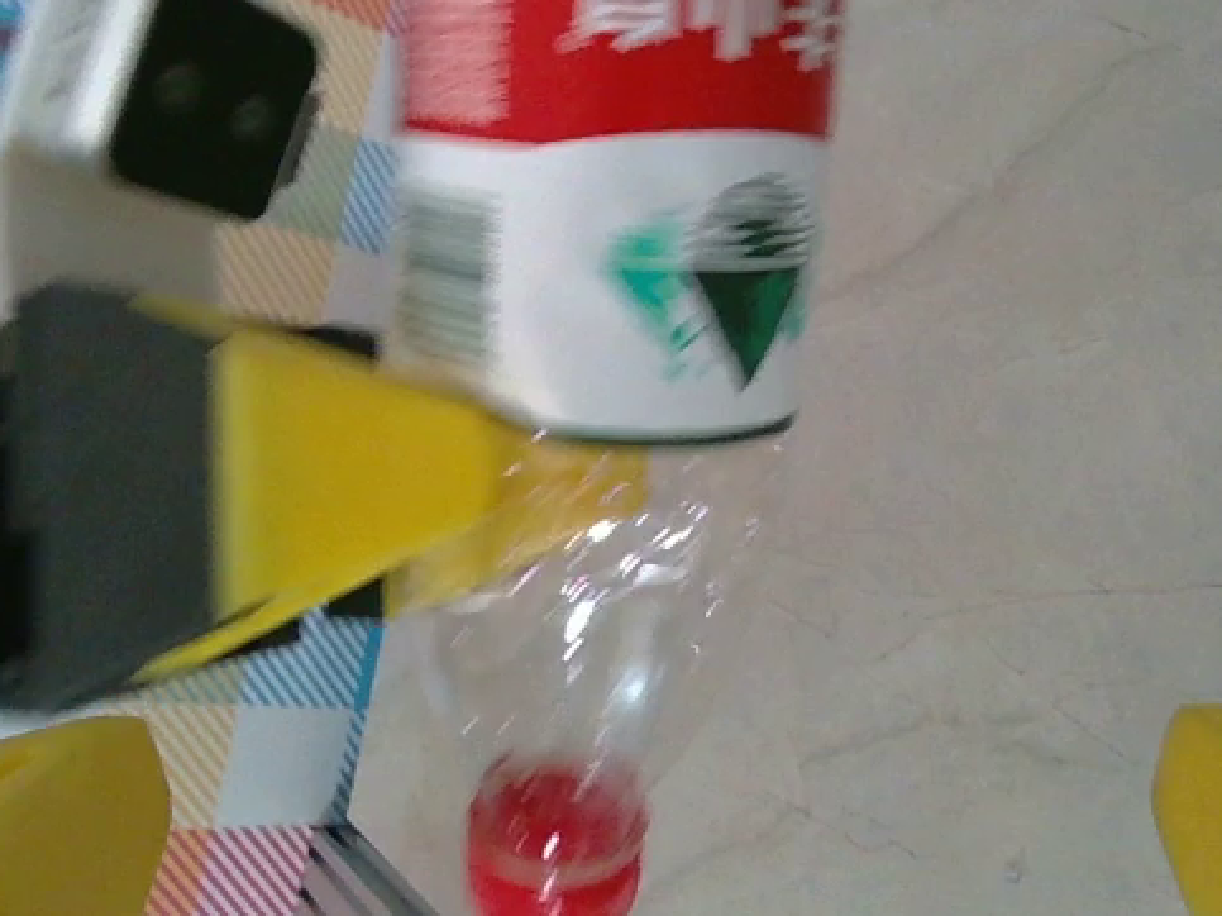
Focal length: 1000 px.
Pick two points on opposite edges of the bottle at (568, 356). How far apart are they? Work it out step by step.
Actual span: about 5.8 cm
Opposite edges: (390, 348), (794, 367)
Apparent span = sqrt((794 - 390)^2 + (367 - 348)^2) = 404 px
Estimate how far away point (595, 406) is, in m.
0.129
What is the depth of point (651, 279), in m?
0.125
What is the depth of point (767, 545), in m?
0.427
